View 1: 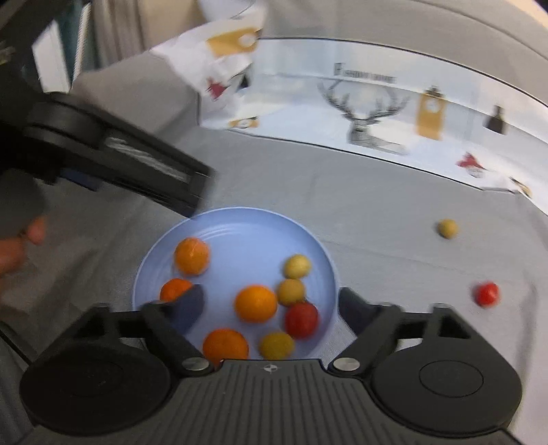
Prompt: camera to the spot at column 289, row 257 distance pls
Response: About 0.256 m

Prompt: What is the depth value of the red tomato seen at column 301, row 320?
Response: About 0.205 m

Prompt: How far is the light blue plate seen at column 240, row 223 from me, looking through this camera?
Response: About 0.290 m

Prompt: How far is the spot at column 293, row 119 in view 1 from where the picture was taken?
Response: About 0.493 m

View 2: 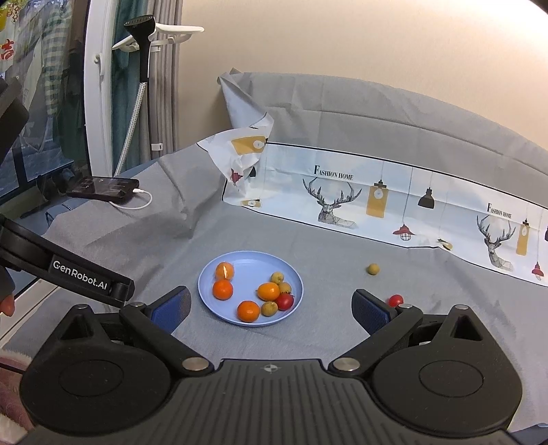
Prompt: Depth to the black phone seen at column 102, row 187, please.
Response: About 0.421 m

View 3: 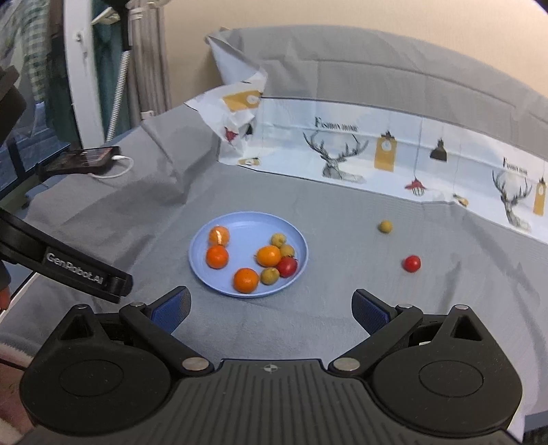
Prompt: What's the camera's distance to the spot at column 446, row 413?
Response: About 0.033 m

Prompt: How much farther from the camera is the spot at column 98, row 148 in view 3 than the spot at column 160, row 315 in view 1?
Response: 0.312 m

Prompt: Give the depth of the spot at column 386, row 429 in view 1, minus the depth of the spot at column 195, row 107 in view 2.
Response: -1.019 m

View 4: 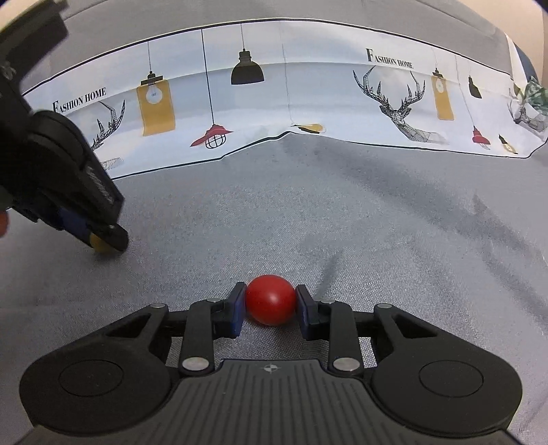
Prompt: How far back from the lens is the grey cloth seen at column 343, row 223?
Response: About 0.212 m

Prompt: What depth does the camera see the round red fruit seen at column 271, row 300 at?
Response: About 0.123 m

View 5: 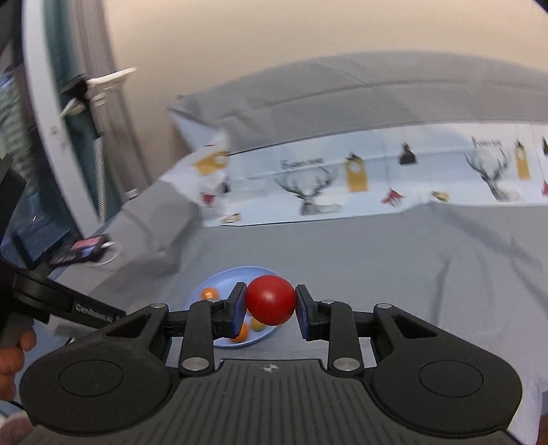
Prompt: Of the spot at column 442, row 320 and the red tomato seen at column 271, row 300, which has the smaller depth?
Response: The red tomato seen at column 271, row 300

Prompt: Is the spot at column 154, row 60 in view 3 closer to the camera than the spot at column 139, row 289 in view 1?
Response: No

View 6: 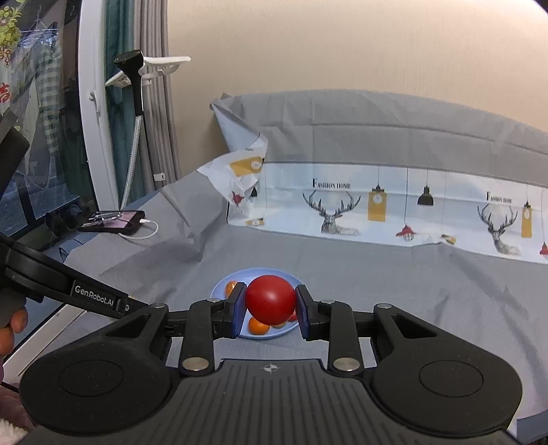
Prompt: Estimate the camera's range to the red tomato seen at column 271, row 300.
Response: About 0.124 m

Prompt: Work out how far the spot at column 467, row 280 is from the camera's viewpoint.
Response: About 0.497 m

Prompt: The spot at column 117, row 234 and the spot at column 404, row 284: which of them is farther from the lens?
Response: The spot at column 404, row 284

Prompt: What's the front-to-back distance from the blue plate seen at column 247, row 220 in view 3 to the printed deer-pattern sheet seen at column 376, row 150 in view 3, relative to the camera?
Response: About 0.191 m

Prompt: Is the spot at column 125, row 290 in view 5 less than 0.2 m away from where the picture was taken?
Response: No

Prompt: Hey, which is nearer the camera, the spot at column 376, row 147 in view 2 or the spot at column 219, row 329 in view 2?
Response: The spot at column 219, row 329 in view 2

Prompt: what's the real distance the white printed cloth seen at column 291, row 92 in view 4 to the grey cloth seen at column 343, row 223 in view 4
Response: About 0.305 m

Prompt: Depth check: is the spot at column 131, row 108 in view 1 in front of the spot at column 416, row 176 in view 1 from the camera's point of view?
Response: Yes

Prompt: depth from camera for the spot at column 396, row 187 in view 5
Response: About 0.685 m

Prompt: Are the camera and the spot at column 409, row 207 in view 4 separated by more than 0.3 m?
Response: No

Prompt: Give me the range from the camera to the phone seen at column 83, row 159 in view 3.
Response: About 0.361 m

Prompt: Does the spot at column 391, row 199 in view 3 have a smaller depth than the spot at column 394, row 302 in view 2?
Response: No

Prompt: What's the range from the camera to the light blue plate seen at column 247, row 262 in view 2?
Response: About 0.539 m

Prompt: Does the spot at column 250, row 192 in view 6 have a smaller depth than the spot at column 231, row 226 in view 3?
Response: No

